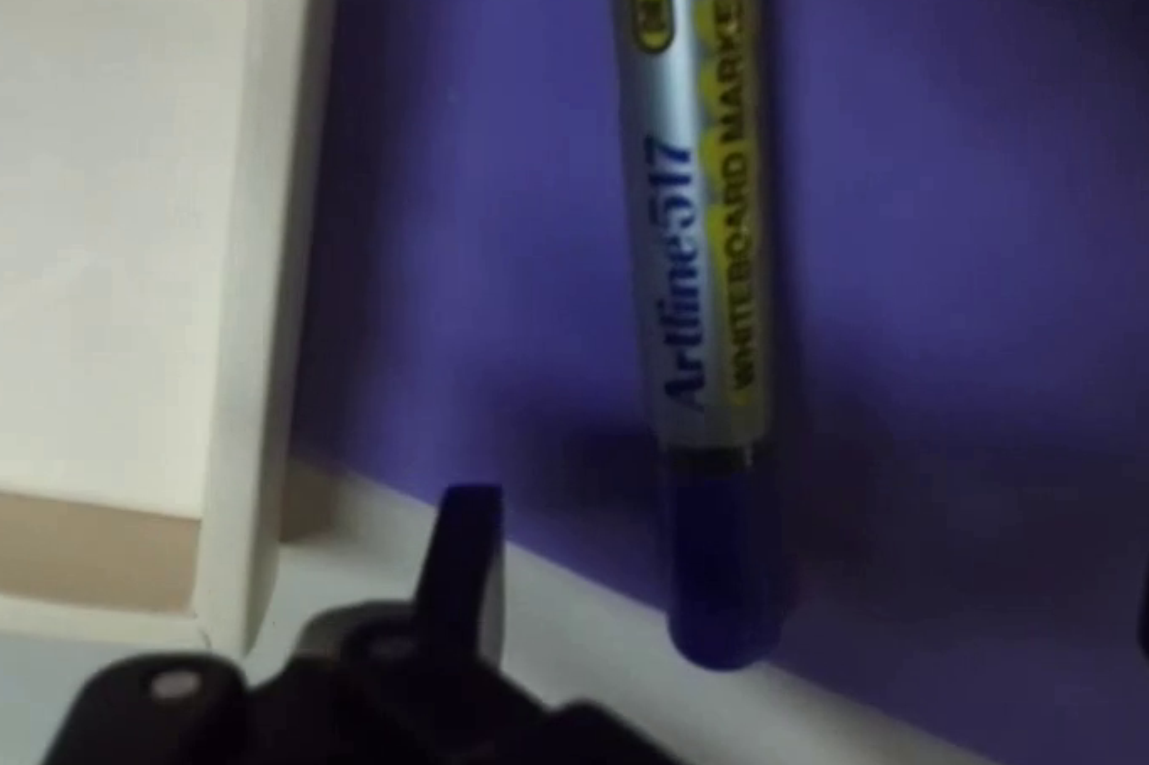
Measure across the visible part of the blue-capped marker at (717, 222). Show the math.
True span ≈ 1.8 cm
Endpoints: (629, 231), (770, 218)
Span in pixels = sqrt((770 - 629)^2 + (231 - 218)^2) = 142 px
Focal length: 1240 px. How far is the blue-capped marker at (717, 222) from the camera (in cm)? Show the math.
Depth = focal length * true span / span in pixels = 1240 * 1.8 / 142 = 15.7 cm
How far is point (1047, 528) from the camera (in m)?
0.192
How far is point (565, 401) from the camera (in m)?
0.180
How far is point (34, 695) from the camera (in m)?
0.202
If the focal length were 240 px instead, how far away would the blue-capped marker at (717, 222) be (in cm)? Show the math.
Depth = focal length * true span / span in pixels = 240 * 1.8 / 142 = 3.0 cm
